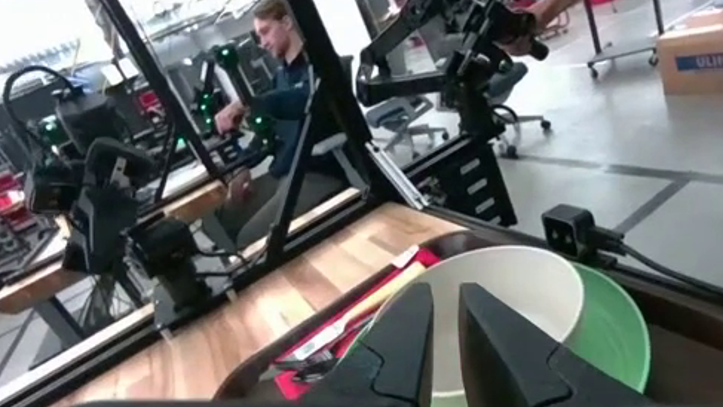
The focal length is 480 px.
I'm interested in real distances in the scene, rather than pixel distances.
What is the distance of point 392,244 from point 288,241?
9.06 inches

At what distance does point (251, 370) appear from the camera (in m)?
0.540

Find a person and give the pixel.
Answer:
[288, 67]

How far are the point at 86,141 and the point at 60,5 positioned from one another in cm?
544.4

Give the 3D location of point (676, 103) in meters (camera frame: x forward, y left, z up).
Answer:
(2.953, -2.044, 0.654)

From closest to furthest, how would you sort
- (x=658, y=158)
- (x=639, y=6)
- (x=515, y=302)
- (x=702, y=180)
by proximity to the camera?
(x=515, y=302) < (x=702, y=180) < (x=658, y=158) < (x=639, y=6)

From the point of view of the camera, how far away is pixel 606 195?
2347 mm

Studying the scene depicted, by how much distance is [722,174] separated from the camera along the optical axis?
80.59 inches

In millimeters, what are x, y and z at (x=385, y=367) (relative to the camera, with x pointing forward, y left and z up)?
(67, -3, -23)

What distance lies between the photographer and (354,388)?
0.061 m

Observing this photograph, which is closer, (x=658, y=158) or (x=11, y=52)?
(x=658, y=158)

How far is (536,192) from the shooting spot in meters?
2.721

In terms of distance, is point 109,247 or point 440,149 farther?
point 440,149

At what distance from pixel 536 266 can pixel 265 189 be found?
1919 millimetres

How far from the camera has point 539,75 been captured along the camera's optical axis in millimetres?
4946

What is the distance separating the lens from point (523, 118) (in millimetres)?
3756

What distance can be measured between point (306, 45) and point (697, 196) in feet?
6.492

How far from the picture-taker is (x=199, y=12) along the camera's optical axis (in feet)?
15.579
